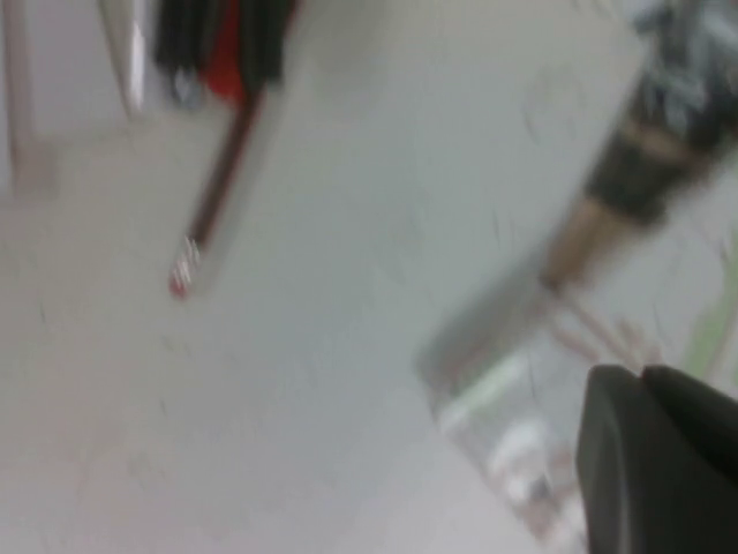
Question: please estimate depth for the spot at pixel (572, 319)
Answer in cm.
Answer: 26.7 centimeters

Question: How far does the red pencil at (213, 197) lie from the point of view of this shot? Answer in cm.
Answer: 26.7 centimeters

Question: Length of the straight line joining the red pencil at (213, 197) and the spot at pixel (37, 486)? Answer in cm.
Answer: 14.1 centimeters

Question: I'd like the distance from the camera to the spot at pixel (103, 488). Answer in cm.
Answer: 28.9 centimeters

